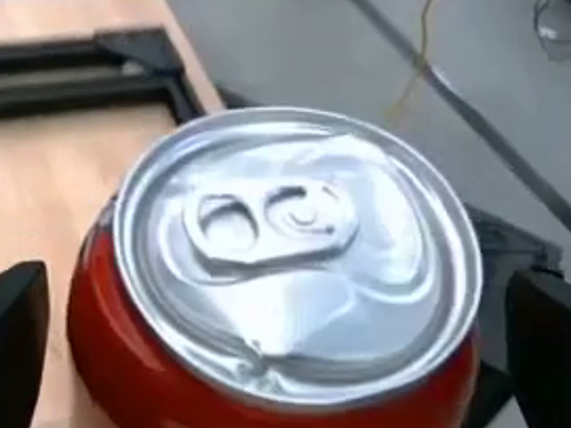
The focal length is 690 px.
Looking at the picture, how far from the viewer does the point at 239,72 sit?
2023 mm

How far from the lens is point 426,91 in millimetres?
2160

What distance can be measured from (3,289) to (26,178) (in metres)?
0.39

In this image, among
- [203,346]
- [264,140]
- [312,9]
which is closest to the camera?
[203,346]

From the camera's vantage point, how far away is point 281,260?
0.09m

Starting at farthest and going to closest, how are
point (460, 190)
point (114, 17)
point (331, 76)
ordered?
point (331, 76) > point (460, 190) > point (114, 17)

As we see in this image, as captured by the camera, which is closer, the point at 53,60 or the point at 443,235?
the point at 443,235

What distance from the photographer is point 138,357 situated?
83mm

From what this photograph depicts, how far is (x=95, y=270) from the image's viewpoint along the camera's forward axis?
0.09 m

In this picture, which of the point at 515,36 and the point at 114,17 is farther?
the point at 515,36

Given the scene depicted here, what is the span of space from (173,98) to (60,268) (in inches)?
6.72

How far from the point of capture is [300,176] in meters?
0.10

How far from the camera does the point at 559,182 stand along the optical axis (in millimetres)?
1964

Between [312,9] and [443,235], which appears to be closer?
[443,235]

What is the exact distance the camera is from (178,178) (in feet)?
0.32

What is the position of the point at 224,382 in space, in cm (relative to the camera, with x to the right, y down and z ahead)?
(-0.7, 1.9, 8.0)

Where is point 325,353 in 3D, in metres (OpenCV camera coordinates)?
(0.005, 0.017, 0.086)

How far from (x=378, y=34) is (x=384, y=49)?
0.09 metres

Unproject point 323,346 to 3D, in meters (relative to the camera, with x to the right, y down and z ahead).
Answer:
(0.004, 0.016, 0.086)

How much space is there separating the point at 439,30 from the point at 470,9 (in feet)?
0.82

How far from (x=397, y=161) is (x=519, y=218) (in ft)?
5.96

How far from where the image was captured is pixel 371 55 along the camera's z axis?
2239mm
